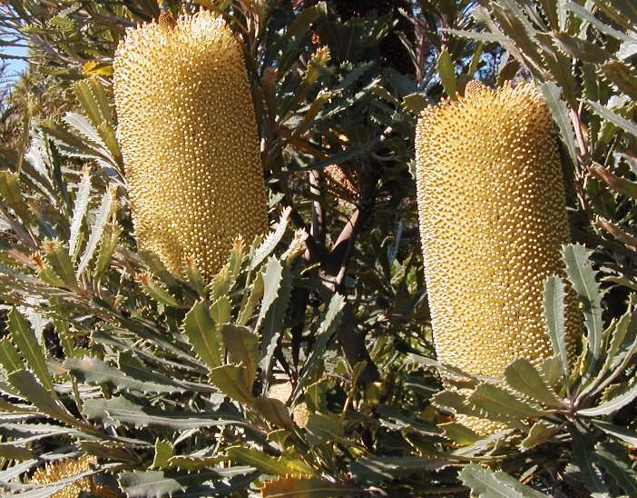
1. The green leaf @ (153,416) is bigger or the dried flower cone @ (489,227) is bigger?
The dried flower cone
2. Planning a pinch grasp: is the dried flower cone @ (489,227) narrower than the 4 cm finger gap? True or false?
False
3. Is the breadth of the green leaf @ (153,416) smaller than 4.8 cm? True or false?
True
